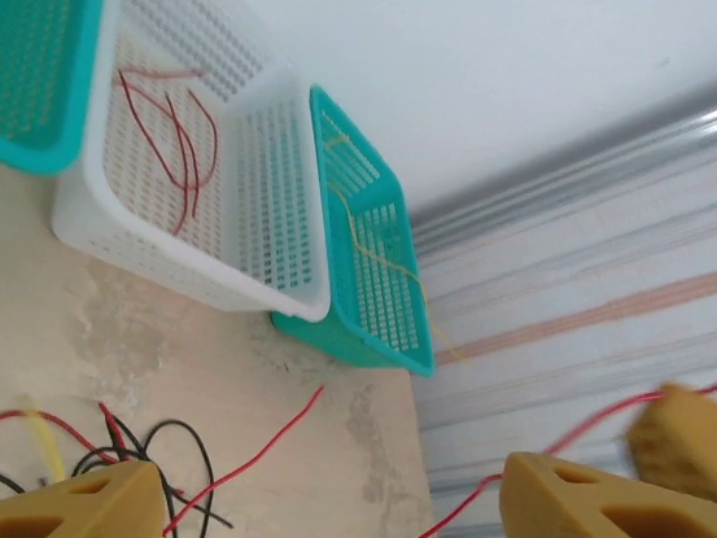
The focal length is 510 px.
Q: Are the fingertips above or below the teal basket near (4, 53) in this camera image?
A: below
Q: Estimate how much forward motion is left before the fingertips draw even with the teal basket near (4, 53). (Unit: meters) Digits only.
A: 0.31
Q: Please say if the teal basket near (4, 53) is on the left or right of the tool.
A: left
